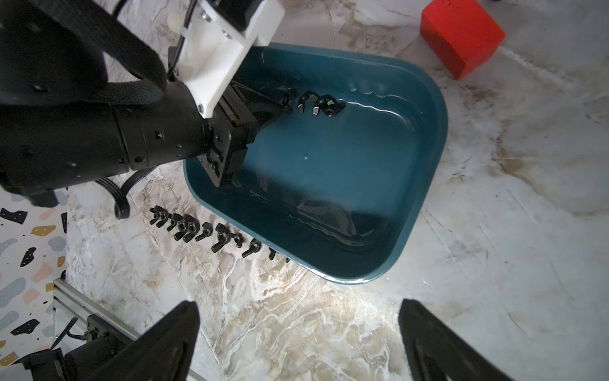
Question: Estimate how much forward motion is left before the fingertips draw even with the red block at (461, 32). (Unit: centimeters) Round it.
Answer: Around 14 centimeters

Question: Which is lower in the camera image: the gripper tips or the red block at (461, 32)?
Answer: The gripper tips

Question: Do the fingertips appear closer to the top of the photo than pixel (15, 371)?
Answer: Yes

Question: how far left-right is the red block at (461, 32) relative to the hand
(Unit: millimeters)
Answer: 123 millimeters to the right

